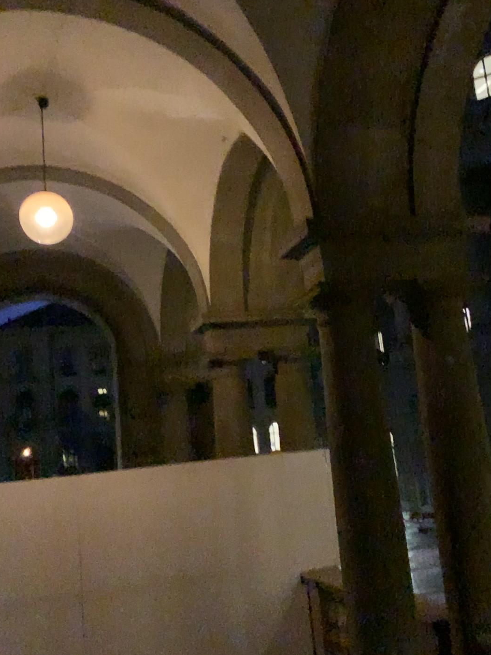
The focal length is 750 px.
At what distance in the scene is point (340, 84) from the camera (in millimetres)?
4584

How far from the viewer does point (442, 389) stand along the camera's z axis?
4.80 metres

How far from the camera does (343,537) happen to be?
14.5ft

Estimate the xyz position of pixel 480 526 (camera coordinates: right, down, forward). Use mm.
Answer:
(1418, 1196, 4571)

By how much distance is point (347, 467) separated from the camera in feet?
14.6

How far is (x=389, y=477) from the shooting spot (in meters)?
4.60

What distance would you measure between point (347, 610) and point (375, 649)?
0.25m

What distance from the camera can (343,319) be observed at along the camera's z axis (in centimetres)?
460

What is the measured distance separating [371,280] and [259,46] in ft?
5.30

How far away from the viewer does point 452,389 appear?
4764mm

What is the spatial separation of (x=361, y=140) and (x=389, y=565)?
2.61 metres

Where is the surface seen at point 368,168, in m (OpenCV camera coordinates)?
(0.80, -1.03, 4.80)

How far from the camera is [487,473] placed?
15.4ft

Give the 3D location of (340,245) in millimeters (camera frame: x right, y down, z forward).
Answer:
(593, -509, 4637)

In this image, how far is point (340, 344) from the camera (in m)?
4.57
